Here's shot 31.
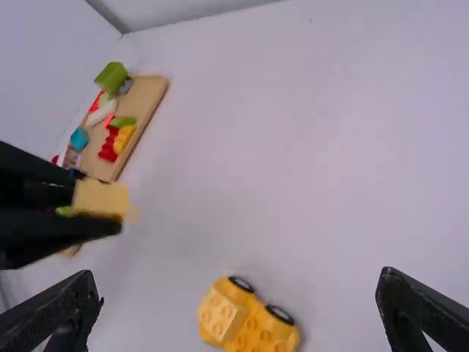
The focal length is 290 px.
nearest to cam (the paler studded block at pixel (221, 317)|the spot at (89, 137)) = paler studded block at pixel (221, 317)
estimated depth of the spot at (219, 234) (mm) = 332
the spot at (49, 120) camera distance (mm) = 729
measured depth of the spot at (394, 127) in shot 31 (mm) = 267
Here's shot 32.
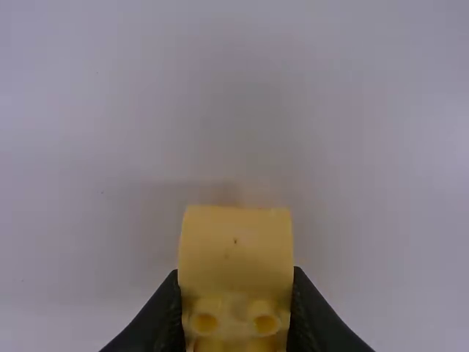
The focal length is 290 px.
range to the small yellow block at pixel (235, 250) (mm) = 79
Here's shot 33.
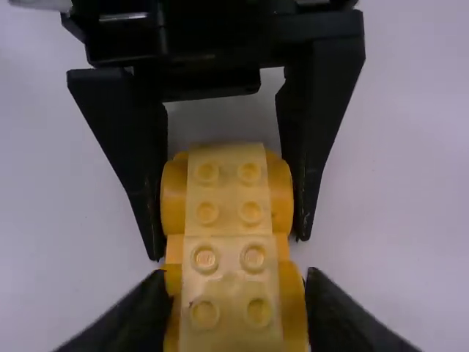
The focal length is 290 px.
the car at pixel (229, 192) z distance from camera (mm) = 109
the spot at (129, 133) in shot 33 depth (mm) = 101
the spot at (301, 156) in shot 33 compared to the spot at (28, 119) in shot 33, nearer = spot at (301, 156) in shot 33
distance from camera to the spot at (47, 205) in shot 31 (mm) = 175
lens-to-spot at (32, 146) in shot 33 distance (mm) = 160
